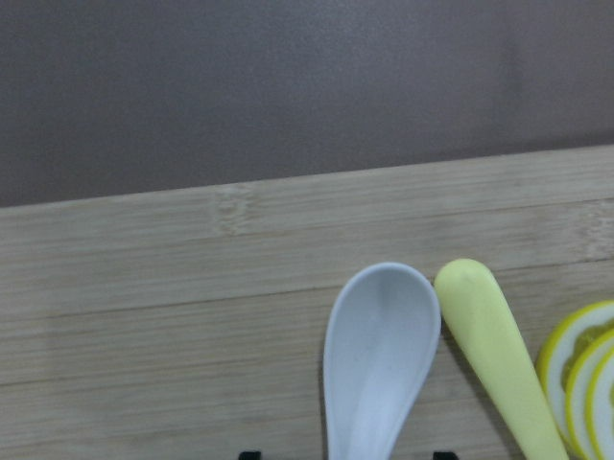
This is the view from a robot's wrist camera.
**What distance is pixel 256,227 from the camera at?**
16.1 centimeters.

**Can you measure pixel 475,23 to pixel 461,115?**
3.9 centimeters.

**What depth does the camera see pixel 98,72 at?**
17.8 centimeters.

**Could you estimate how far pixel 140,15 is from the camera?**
17.9 centimeters.

